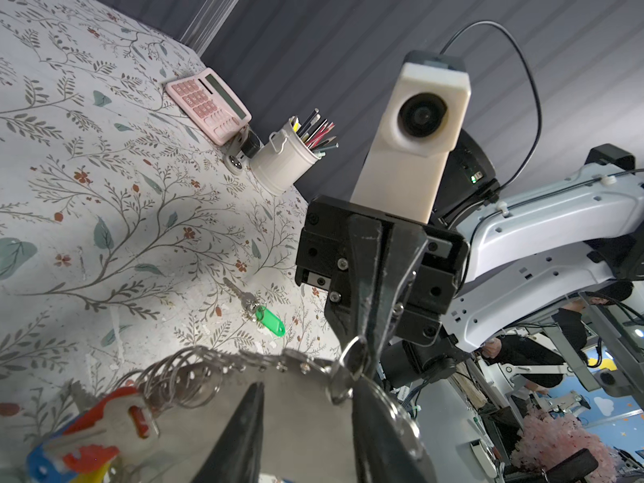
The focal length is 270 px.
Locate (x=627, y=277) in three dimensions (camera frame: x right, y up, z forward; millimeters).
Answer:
(332, -37, 316)

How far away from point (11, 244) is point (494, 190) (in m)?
0.365

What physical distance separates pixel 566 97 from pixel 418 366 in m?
0.596

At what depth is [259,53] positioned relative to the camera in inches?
25.96

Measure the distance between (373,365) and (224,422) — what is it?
63 millimetres

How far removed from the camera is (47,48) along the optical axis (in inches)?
11.20

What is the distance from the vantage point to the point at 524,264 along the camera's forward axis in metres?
0.377

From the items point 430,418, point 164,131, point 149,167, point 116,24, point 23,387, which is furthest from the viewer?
point 430,418

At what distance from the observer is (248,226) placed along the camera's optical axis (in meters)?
0.415

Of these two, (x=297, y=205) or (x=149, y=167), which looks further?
(x=297, y=205)

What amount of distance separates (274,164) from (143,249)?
1.027 ft

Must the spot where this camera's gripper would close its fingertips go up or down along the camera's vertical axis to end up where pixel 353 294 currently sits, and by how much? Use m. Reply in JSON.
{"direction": "up", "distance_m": 0.029}

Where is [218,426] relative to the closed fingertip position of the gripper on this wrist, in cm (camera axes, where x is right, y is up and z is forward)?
(-3.6, -1.8, 1.3)

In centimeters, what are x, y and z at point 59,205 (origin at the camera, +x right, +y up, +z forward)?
(-21.3, 2.7, 20.7)

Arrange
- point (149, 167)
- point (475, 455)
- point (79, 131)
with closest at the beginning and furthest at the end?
point (79, 131) < point (149, 167) < point (475, 455)

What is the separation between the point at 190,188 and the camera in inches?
13.77

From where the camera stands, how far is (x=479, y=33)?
0.577 metres

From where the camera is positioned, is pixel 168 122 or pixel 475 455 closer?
pixel 168 122

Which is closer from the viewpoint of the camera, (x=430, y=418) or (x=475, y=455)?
(x=430, y=418)

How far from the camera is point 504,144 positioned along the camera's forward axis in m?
0.629

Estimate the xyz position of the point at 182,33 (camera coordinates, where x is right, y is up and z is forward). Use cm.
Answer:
(-33.3, 46.3, 62.7)

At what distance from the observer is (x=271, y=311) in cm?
34.9

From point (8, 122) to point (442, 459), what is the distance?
73.2 cm

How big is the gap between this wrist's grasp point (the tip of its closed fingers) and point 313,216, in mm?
101

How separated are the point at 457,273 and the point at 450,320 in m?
0.281

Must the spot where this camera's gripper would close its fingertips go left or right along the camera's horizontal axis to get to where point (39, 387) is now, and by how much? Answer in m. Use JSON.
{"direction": "left", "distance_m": 0.157}

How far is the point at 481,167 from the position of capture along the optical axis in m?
0.218
